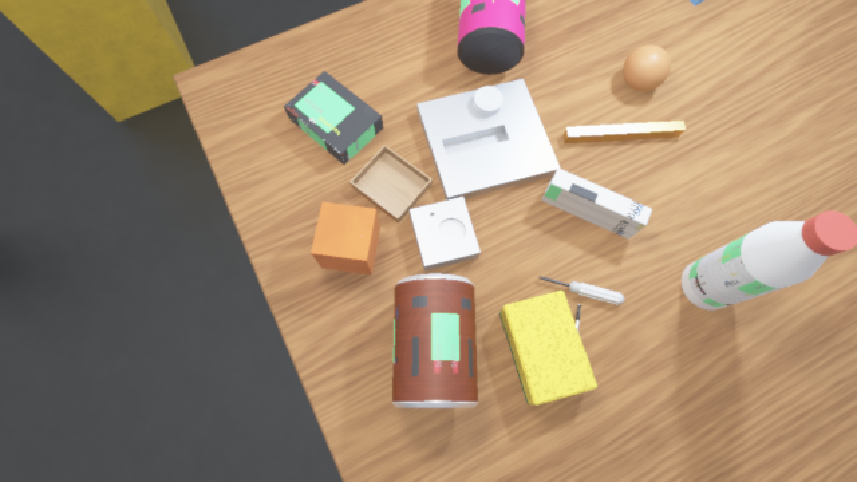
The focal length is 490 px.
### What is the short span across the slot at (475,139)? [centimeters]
2.0

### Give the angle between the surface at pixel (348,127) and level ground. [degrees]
0

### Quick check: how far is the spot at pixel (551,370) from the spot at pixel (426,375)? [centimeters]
11.9

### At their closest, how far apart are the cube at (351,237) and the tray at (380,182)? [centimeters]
1.6

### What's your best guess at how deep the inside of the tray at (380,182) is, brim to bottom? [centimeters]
1.2

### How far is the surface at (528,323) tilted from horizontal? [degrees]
0

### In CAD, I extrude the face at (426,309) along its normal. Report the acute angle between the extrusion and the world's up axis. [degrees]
13

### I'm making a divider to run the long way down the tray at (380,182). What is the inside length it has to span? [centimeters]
6.3

